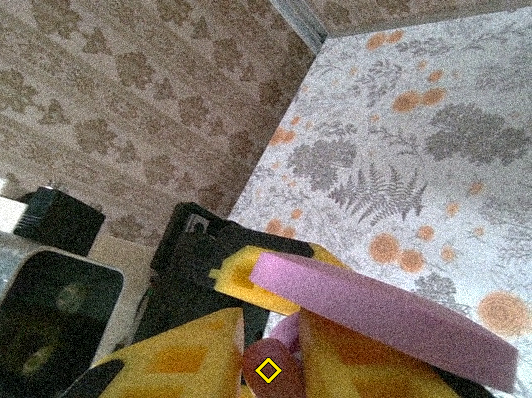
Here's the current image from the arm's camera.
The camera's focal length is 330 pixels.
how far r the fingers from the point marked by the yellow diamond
1.3 cm.
